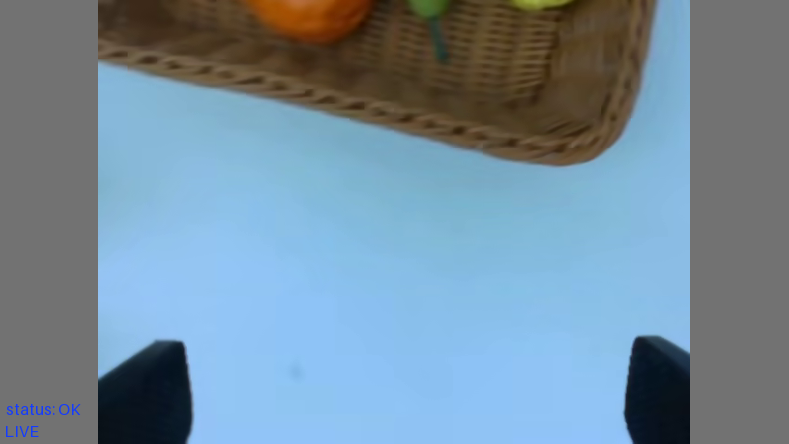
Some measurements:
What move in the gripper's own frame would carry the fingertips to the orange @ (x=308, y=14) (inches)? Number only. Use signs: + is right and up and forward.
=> [-1.9, 2.5, 8.3]
